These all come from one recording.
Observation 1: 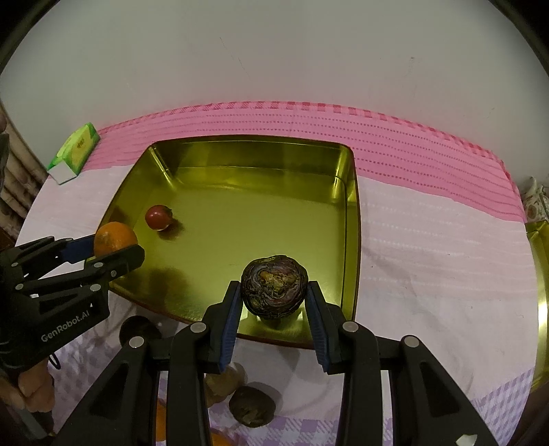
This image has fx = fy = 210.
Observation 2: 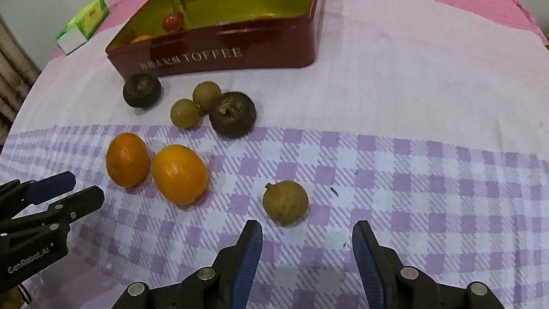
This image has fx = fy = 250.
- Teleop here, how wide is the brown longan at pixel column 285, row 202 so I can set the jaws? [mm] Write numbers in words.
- Twenty-six millimetres
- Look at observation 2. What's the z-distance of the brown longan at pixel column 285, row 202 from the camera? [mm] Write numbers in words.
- One hundred thirty-one millimetres
